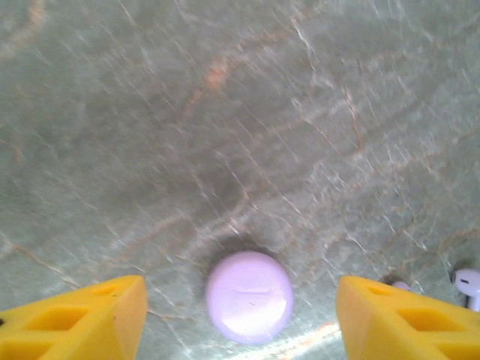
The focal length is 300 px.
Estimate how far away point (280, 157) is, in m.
0.182
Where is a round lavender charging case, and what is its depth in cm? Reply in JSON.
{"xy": [249, 295], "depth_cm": 15.6}
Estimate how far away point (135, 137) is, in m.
0.176
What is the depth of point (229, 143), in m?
0.180
